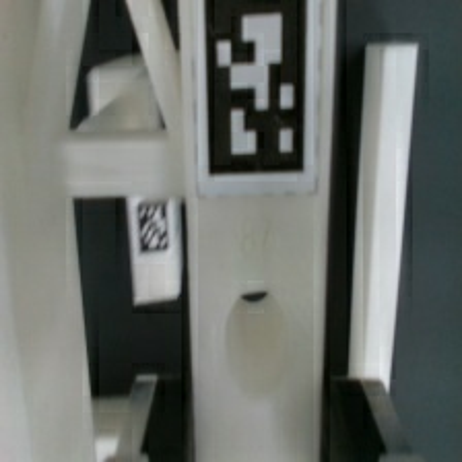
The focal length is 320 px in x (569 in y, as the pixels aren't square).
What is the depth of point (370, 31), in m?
0.229
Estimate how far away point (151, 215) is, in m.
0.218
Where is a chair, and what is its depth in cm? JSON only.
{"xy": [382, 207], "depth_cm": 22.1}
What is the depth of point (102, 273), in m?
0.258
